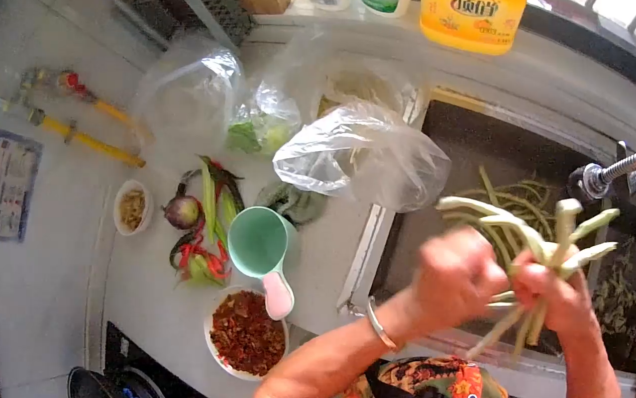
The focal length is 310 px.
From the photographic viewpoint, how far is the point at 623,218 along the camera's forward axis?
460 mm

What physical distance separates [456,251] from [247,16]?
566 millimetres

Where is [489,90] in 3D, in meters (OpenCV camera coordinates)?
(0.298, -0.203, 0.470)

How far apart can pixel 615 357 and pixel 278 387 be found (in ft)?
2.456

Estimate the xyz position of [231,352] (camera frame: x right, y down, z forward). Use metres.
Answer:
(-0.163, 0.270, 0.495)

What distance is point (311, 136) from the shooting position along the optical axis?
333 millimetres

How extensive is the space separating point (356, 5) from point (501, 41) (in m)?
0.265

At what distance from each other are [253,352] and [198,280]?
0.174 m

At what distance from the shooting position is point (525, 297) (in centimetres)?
21.7

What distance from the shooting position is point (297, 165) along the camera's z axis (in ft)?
1.301

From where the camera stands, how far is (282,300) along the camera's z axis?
0.380m

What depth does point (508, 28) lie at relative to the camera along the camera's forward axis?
318 millimetres

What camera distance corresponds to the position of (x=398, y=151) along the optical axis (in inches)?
14.59

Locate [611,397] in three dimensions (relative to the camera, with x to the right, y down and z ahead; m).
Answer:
(0.303, 0.202, 0.160)

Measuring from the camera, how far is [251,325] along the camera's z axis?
494 millimetres

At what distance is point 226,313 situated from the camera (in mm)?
518
